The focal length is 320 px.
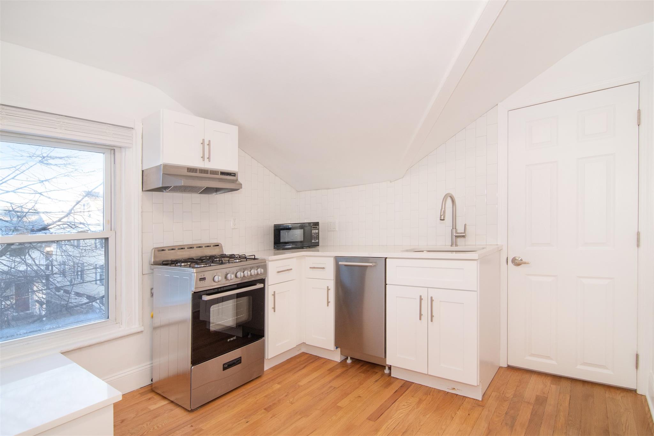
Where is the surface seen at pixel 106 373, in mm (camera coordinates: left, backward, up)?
(1484, -2172, -1043)

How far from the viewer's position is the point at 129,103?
2.33 metres

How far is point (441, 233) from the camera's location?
2889 millimetres

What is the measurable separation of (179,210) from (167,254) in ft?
1.24

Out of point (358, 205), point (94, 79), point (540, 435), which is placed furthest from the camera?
point (358, 205)

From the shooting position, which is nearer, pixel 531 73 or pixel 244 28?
pixel 244 28

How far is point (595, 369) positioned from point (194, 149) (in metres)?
3.25

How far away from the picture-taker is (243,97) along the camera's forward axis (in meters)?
2.42

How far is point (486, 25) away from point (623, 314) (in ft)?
6.85

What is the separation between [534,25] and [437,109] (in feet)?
2.27

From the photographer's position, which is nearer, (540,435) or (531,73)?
(540,435)

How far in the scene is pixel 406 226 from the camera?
10.2 ft

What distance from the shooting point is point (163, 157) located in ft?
7.16

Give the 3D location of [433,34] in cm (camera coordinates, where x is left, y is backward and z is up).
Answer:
(-58, -176, 100)

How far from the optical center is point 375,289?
97.7 inches

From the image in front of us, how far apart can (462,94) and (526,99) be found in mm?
675

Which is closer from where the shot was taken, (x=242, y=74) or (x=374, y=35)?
(x=374, y=35)

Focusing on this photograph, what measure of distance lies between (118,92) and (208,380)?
2.05 meters

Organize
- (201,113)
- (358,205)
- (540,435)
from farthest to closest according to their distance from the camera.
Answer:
(358,205) → (201,113) → (540,435)

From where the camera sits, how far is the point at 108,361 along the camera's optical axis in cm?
219

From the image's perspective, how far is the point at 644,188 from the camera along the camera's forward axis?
2100mm

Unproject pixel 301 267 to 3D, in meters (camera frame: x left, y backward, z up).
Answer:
(0.23, -2.89, -0.44)

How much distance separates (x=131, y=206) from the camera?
234 cm
